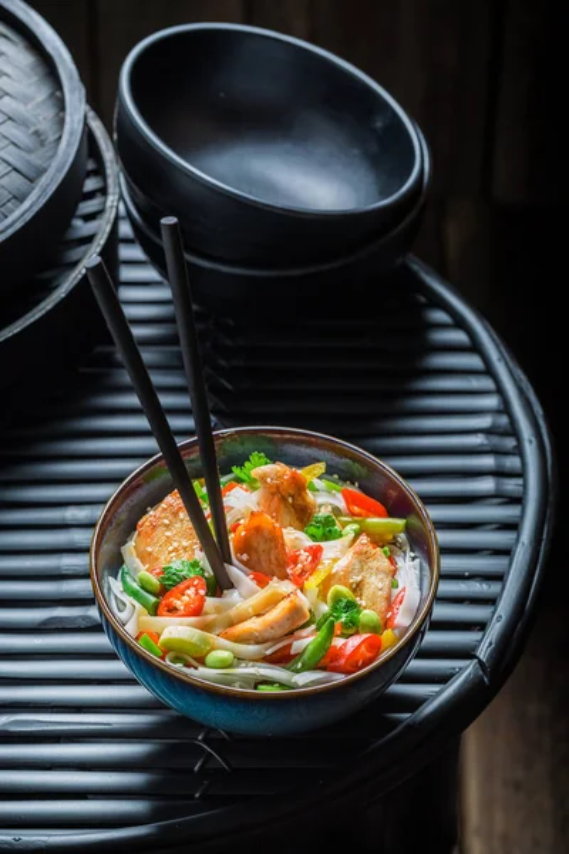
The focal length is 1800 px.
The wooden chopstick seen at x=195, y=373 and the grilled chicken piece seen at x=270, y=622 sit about 11.0 cm from each other.
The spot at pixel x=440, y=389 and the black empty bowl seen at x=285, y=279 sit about 10.9 cm from each other.
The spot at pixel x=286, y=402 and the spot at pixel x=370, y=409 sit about 4.7 cm from each other.
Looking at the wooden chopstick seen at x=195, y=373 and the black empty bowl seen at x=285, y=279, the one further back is the black empty bowl.
